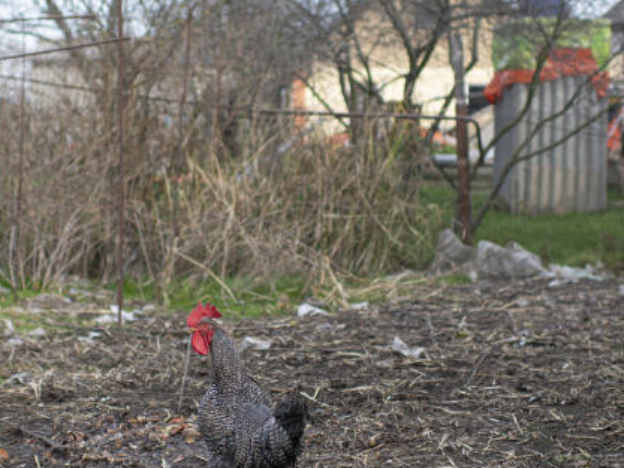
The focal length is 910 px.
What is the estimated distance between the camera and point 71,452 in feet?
13.4

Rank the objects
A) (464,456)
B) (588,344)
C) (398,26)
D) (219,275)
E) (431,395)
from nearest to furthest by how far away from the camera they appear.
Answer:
(464,456) → (431,395) → (588,344) → (219,275) → (398,26)

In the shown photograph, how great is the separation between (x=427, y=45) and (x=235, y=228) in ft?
13.4

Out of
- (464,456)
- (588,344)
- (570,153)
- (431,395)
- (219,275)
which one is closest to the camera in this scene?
(464,456)

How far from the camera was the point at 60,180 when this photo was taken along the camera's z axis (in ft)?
25.5

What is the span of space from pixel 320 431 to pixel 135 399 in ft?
3.62

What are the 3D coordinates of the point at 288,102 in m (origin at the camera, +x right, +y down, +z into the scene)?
(-0.31, -1.69, 11.60)

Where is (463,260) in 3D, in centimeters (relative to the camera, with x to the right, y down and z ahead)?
(139, 24, 851)

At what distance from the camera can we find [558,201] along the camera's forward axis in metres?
13.0

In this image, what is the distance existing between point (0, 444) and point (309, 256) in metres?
4.00

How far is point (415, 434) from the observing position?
4.24 meters

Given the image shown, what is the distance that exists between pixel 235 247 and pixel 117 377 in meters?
2.74

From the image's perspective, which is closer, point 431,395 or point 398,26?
point 431,395

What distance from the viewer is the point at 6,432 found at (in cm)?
430

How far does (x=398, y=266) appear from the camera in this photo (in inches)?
334

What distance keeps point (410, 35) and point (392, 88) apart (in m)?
6.87

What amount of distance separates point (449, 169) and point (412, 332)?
880 cm

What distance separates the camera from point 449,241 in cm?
865

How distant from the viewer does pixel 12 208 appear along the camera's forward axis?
25.2 feet

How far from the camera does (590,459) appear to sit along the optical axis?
3.90m

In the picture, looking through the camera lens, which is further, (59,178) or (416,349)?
(59,178)

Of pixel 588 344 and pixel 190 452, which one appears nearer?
pixel 190 452

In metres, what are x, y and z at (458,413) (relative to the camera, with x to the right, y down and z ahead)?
(0.71, 0.87, 4.52)
